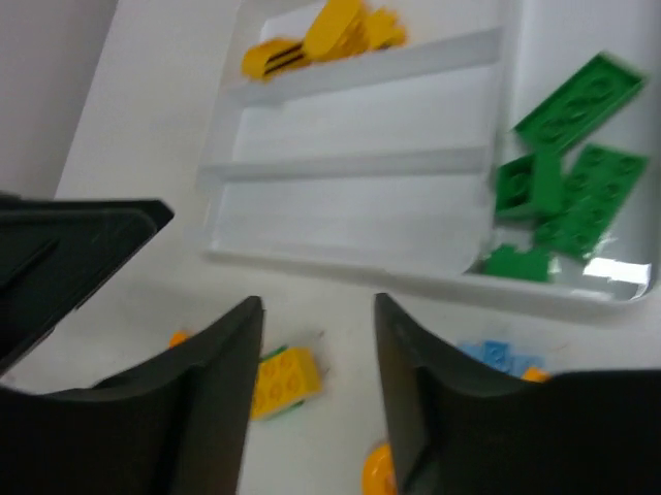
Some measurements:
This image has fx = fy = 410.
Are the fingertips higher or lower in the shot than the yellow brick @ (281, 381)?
higher

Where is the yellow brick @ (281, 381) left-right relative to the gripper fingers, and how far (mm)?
left 29

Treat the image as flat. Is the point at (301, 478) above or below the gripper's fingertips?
below

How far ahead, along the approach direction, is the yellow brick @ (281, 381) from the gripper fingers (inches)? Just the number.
1.1

